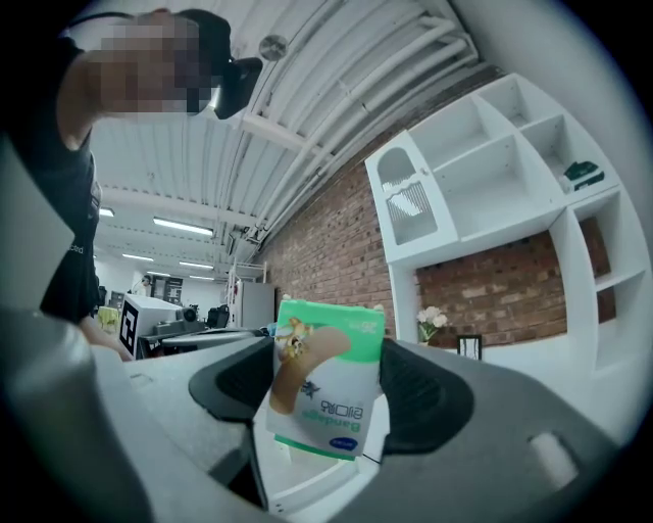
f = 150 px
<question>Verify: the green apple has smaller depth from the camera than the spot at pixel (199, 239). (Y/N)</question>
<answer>This image doesn't seem to have a green apple in it.</answer>
<question>Could you check if the spot at pixel (316, 318) is closer to the camera than 0.2 meters? (Y/N)</question>
<answer>Y</answer>
<question>which is nearer, the spot at pixel (375, 280) or the small green-and-white bandage box</question>
<answer>the small green-and-white bandage box</answer>
